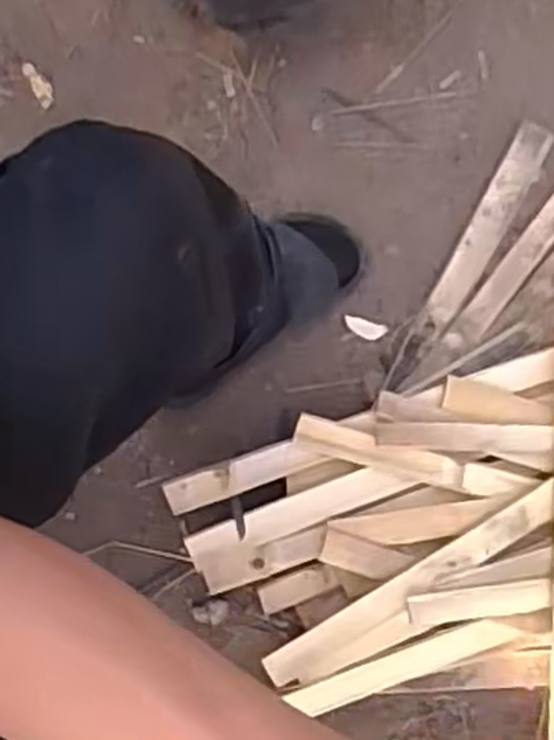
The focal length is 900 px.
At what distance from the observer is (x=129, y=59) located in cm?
110.2

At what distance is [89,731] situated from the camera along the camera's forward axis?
1.074 feet

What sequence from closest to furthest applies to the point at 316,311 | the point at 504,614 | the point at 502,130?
the point at 504,614
the point at 316,311
the point at 502,130

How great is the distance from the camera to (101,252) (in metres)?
0.441

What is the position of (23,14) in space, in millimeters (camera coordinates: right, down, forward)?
(-294, -402, 1075)

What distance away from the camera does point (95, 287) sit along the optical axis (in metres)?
0.447

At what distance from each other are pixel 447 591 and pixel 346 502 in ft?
0.411

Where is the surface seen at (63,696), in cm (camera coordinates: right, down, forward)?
(-8.0, 12.3, 32.0)

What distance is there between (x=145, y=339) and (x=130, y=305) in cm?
2.0

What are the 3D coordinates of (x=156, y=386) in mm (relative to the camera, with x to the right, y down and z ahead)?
(-65, 10, 483)

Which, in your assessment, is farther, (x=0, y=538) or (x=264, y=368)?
(x=264, y=368)

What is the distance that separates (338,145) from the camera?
1063 millimetres

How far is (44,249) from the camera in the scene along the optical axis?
0.436m

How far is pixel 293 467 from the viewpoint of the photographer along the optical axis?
34.78 inches

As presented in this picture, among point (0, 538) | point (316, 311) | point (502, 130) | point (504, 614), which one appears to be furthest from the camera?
point (502, 130)

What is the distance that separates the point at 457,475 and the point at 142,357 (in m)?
0.506

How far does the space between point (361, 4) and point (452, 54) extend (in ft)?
0.414

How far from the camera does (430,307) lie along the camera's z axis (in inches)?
39.43

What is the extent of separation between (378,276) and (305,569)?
1.082ft

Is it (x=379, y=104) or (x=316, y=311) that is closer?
(x=316, y=311)

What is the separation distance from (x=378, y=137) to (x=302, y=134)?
8.3cm

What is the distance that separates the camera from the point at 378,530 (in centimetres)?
88.3

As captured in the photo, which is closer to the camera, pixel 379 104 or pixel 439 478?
pixel 439 478
